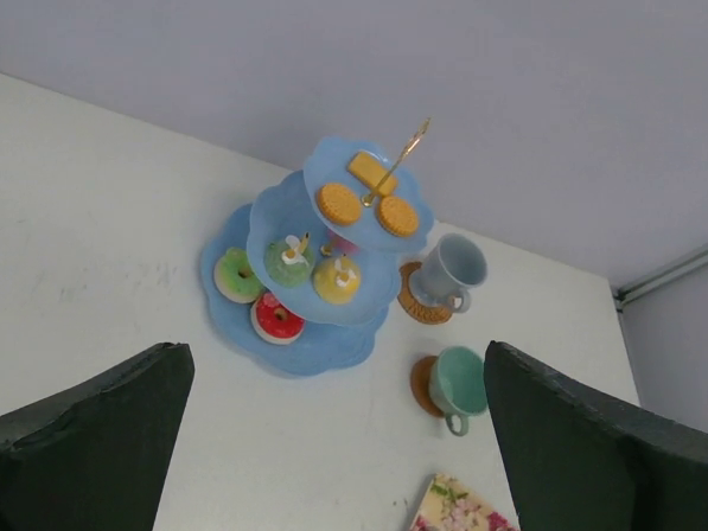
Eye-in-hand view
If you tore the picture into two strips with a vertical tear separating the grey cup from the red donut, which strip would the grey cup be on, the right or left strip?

right

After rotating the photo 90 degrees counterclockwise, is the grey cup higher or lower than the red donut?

higher

